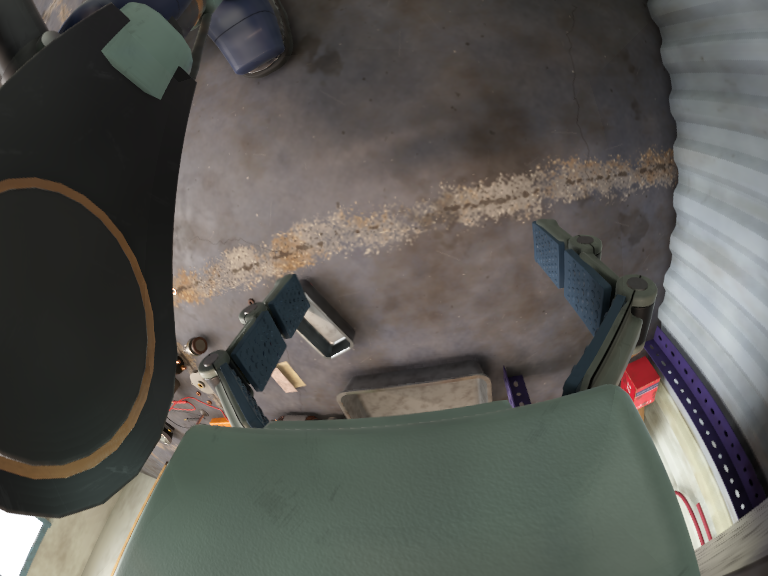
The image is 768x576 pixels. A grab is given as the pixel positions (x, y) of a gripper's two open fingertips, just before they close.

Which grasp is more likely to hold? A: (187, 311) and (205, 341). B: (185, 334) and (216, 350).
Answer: B

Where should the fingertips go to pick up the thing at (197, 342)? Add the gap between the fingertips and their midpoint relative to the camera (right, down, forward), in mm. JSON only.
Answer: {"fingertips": [[192, 331], [209, 351]], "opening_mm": 56, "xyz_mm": [-383, 113, 550]}

